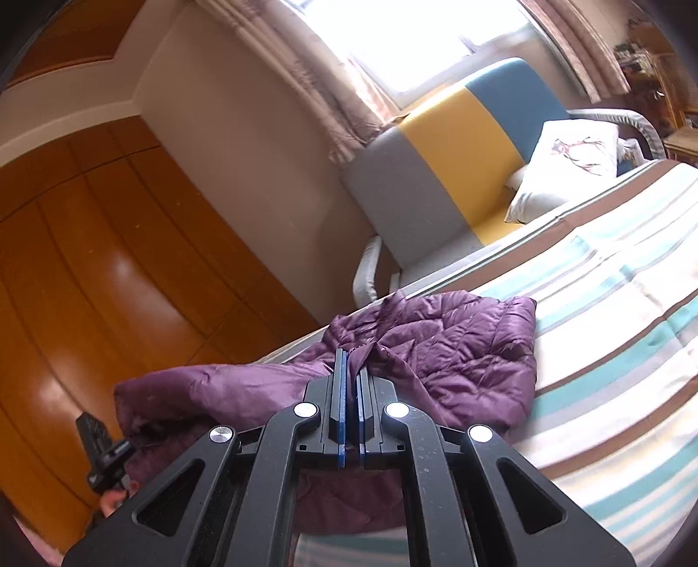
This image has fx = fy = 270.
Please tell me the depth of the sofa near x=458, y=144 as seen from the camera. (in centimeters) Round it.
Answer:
91 centimeters or so.
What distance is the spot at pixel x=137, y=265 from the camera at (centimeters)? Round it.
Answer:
Its depth is about 109 centimeters.
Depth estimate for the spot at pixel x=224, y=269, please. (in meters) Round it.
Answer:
Roughly 1.58 meters.
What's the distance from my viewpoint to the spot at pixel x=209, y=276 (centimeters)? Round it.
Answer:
Roughly 146 centimeters.
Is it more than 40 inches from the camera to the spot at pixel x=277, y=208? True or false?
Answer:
True
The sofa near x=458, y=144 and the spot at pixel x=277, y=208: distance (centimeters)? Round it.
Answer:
The distance is about 113 centimeters.
